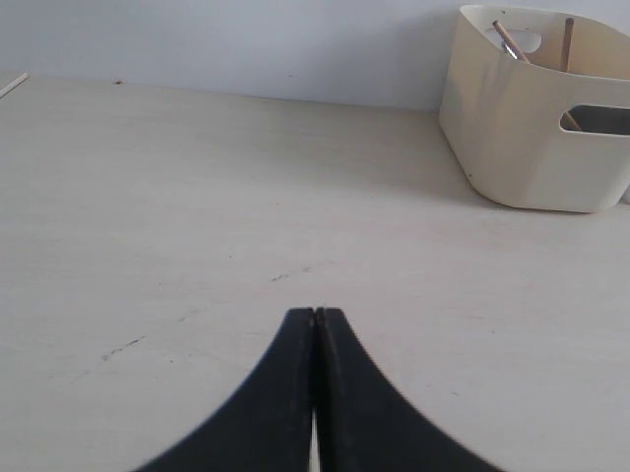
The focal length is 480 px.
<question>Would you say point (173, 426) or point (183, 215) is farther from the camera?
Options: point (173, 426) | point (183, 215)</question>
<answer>point (183, 215)</answer>
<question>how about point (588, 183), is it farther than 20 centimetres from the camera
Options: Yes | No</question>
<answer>Yes</answer>
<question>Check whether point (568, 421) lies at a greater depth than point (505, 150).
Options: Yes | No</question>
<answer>No</answer>
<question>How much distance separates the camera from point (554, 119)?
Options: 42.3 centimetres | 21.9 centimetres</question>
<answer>42.3 centimetres</answer>
